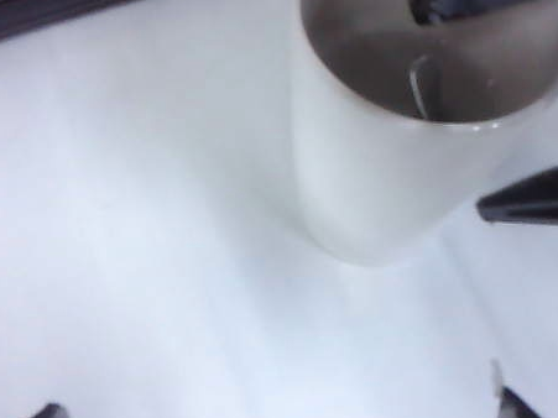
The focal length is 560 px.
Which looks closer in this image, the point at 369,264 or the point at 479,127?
the point at 479,127

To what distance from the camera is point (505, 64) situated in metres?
0.187

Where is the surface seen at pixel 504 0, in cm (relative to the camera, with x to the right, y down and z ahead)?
(5.6, -5.2, 13.5)

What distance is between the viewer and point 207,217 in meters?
0.264

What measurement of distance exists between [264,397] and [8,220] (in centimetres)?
13.7

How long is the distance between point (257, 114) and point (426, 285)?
120 mm

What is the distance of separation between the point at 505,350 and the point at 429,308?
0.036 meters

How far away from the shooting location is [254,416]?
0.228 metres

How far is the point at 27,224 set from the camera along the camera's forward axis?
0.860 feet

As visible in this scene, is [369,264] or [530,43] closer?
[530,43]

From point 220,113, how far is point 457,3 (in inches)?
6.76

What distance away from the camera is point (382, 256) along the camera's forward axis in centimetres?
24.3

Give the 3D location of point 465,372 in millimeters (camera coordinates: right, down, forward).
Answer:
(79, 69, 234)

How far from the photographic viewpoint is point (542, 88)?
0.156 metres

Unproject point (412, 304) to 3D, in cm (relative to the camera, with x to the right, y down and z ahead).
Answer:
(5.9, 4.3, 24.6)

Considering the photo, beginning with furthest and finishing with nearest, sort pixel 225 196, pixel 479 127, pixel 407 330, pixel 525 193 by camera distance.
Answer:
pixel 225 196
pixel 407 330
pixel 479 127
pixel 525 193

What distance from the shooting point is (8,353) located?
0.239m

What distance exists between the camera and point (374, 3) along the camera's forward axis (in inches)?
7.74

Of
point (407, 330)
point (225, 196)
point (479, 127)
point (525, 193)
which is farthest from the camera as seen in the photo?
point (225, 196)

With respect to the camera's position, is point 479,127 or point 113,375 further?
point 113,375

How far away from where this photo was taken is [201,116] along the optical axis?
28.7 cm

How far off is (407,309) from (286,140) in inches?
4.02

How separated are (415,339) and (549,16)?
141 millimetres
